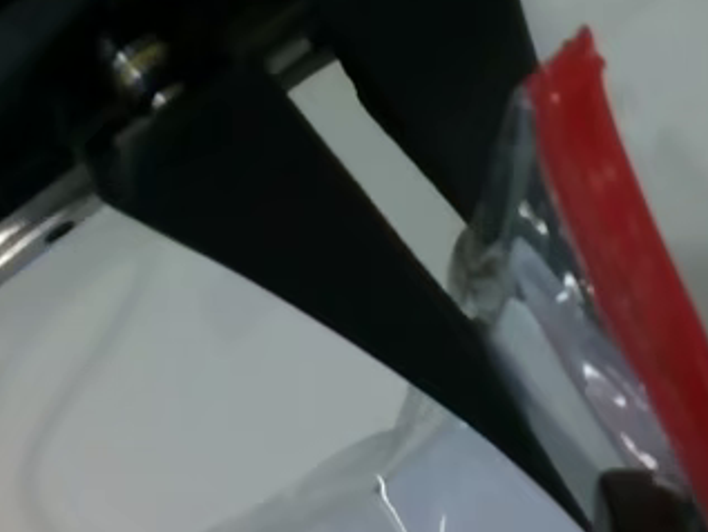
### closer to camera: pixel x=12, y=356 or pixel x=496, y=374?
pixel x=496, y=374

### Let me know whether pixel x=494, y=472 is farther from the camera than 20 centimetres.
yes

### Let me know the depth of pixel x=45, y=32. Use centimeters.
14.0 centimetres

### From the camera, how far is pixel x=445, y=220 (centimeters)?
30.5 centimetres

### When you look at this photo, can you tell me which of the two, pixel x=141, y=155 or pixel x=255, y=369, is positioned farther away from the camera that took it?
pixel x=255, y=369

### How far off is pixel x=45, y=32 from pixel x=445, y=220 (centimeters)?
17.4 centimetres

